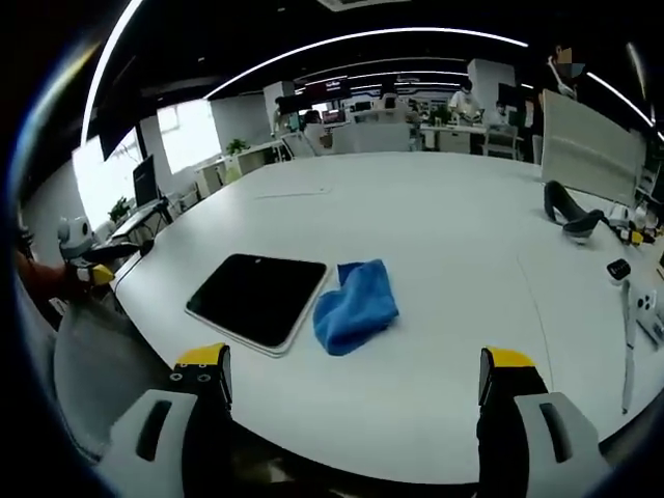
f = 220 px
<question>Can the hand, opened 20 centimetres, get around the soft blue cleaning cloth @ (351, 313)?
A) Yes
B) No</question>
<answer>A</answer>
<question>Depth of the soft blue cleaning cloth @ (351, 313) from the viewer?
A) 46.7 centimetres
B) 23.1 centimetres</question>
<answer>B</answer>
